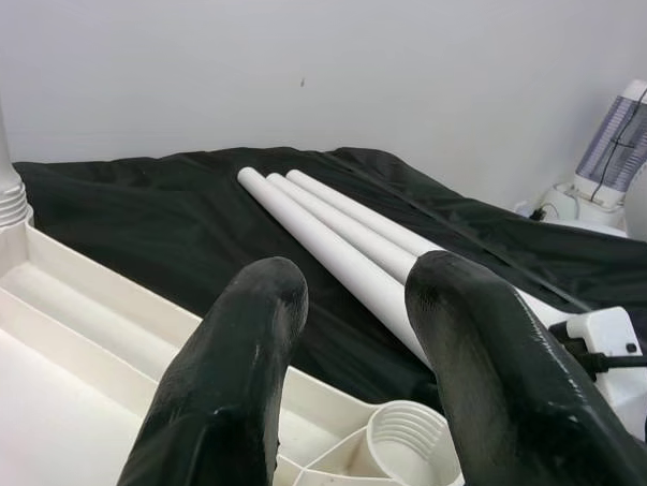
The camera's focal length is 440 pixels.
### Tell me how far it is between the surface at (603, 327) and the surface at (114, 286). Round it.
12 in

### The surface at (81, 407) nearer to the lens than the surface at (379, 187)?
yes

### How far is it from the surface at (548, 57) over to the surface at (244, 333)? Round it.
42 in

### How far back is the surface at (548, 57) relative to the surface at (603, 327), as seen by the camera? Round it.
27 in

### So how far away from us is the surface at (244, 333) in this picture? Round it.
3 in

